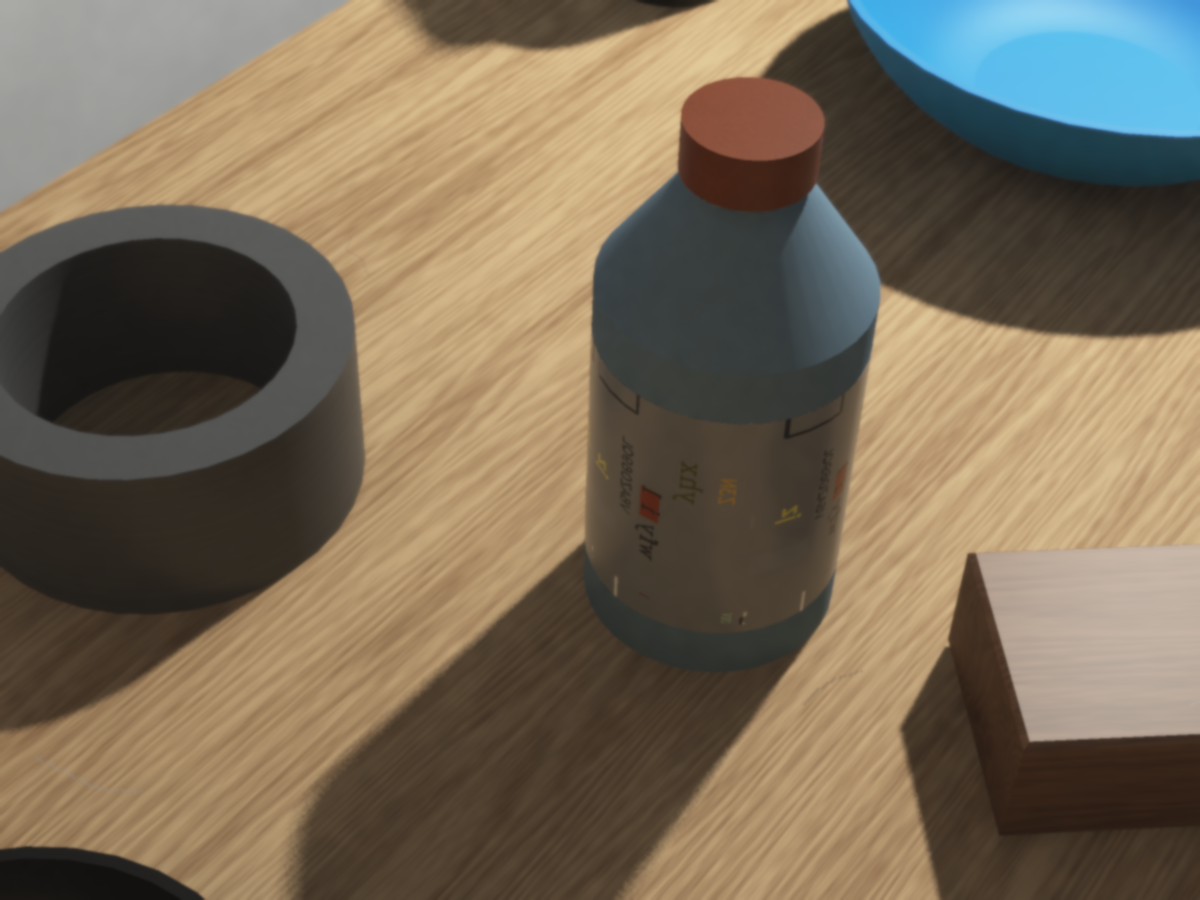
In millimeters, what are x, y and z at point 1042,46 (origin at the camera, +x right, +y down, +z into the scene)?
(153, -139, 688)

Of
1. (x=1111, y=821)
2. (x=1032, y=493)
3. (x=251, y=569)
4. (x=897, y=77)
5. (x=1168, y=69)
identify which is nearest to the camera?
(x=1111, y=821)

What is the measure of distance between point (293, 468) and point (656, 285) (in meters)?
0.115

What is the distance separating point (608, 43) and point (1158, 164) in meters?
0.200

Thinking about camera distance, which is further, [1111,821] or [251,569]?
[251,569]

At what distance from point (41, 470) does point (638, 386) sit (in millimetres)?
144

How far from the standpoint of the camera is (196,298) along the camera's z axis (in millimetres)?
544

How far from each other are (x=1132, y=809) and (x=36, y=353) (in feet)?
0.989

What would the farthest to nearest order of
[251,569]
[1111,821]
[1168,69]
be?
[1168,69], [251,569], [1111,821]

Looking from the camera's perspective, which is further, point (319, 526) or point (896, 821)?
point (319, 526)

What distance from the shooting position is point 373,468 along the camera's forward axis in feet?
1.766

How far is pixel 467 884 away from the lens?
17.54 inches

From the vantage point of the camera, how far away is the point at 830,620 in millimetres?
504

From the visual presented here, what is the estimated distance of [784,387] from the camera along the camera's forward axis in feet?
1.398

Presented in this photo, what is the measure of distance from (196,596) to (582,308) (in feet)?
0.503

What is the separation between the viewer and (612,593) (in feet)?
1.604

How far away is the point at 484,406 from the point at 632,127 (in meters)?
0.142

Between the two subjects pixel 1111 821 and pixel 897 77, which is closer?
pixel 1111 821

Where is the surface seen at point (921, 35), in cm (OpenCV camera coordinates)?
(10.9, -14.1, 67.7)

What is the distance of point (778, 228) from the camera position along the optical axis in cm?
41.7

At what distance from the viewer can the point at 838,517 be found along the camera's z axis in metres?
0.476

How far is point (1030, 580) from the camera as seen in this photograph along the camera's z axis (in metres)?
0.469

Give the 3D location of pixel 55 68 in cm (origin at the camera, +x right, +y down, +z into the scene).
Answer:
(-30.1, -21.1, 110.2)
